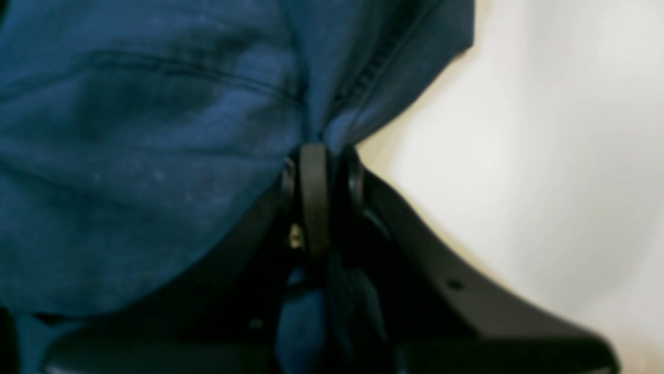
Estimate how far from the lens the T-shirt located at x=129, y=156 is. Answer: 109 mm
Estimate how far from the lens the spot at x=198, y=177 is. Answer: 109 mm
Estimate how far from the lens the spot at x=348, y=71 is. Answer: 106 mm
Estimate how far from the lens the spot at x=647, y=29 is. Answer: 114 mm
Estimate how far from the lens the spot at x=143, y=106 is. Answer: 109 mm
Estimate how far from the lens the spot at x=143, y=268 is. Answer: 108 mm
Report the depth value at the spot at x=611, y=153. Answer: 116 mm
Can you tell how far the spot at x=153, y=117 is from the camera? Answer: 110 mm
